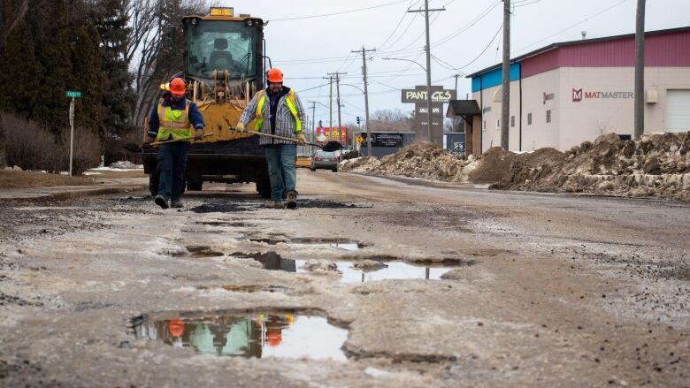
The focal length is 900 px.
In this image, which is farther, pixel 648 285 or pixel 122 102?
pixel 122 102

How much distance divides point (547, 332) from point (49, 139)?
26.8 meters

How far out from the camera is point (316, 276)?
6.67 m

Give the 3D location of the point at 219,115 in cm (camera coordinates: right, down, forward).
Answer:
(-238, -150, 1720)

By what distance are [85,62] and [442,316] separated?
3516 centimetres

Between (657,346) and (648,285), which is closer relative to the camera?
(657,346)

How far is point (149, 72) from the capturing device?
2119 inches

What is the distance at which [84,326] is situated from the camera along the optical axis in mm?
4680

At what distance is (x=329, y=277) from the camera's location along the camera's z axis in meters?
6.63

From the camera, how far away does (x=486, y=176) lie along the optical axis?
37375 millimetres

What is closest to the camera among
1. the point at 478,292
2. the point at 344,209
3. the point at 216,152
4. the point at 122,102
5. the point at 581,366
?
the point at 581,366

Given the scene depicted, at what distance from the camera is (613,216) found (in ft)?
44.9

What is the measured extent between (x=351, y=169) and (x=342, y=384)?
245ft

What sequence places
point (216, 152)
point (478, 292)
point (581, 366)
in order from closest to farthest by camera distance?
point (581, 366) → point (478, 292) → point (216, 152)

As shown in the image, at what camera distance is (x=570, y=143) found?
4891 cm

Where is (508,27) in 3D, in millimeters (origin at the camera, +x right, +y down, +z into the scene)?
(7212, -7349, 39938)

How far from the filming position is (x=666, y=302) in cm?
573

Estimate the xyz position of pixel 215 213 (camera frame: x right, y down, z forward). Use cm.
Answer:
(-186, 28, 1299)

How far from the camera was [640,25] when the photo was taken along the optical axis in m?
30.3

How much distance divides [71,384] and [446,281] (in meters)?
3.43

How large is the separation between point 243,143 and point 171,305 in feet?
39.9

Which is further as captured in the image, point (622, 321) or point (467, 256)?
point (467, 256)

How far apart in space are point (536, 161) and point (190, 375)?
1178 inches
